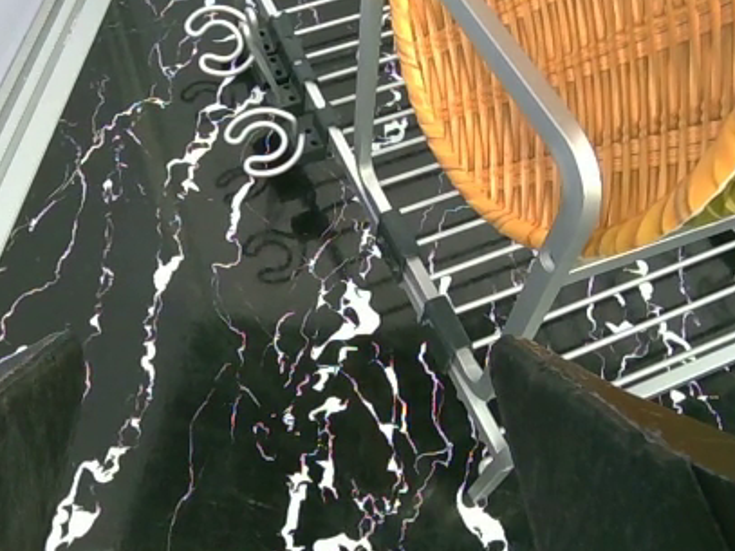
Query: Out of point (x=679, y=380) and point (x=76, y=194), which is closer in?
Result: Point (x=679, y=380).
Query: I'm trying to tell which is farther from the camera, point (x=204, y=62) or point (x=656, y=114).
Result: Point (x=204, y=62).
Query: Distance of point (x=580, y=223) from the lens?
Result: 8.0 in.
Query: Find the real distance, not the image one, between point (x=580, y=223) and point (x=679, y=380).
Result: 8.9 in.
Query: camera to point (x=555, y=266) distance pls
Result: 8.7 in.
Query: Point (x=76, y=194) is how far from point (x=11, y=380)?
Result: 15.5 in.
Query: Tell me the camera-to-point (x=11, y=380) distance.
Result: 4.2 in.
